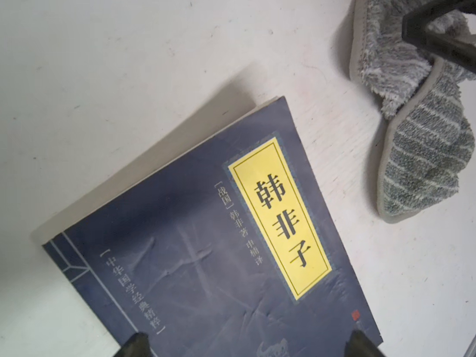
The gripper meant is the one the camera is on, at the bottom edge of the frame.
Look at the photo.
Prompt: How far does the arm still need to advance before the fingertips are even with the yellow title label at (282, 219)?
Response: Around 0.080 m

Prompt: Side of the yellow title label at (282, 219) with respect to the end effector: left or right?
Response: Right

